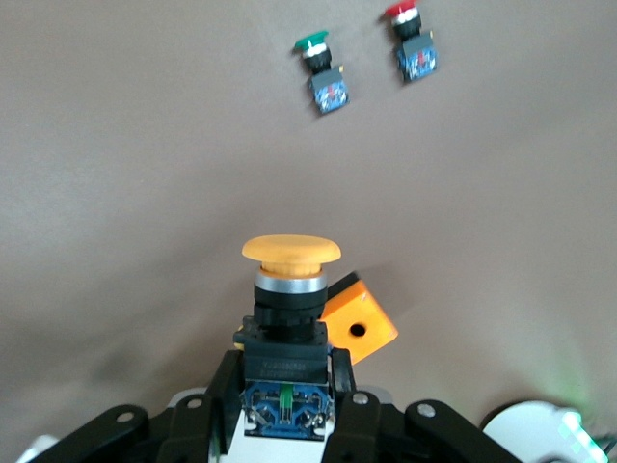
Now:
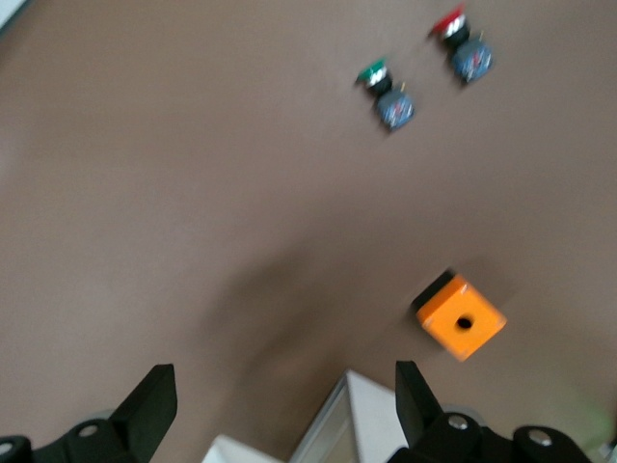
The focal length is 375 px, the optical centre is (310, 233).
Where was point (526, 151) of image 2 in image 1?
[451, 167]
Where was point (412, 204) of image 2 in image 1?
[328, 198]
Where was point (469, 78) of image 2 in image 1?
[411, 77]
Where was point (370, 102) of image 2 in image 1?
[304, 77]
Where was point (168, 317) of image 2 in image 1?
[26, 276]
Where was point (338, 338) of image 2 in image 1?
[227, 326]
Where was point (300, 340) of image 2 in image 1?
[184, 322]
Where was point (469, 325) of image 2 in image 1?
[362, 332]
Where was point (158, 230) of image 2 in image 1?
[26, 170]
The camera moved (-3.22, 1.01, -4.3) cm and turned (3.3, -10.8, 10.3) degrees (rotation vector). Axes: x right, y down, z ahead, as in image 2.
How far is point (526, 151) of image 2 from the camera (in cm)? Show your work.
In image 1: (451, 167)
Lens distortion: small
Corrected for the turn = (451, 167) rotated by (-3.3, 10.8, -10.3) degrees = (522, 151)
Parallax in x = 522 - 526 = -4 px, too small to triangulate
Depth ≈ 47.6 cm
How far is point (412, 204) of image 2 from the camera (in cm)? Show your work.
In image 1: (328, 198)
Lens distortion: small
Corrected for the turn = (328, 198) rotated by (-3.3, 10.8, -10.3) degrees = (395, 210)
Parallax in x = 395 - 412 = -17 px
Pixels from centre = 395 - 310 = 85 px
Depth = (focal length * move right - pixels from centre * move ahead) / parallax = (375 * (-3.22) - 85 * (-4.3)) / (-17) = (-1207.5 - (-365.5)) / (-17) = -842 / (-17) = 49.5 cm
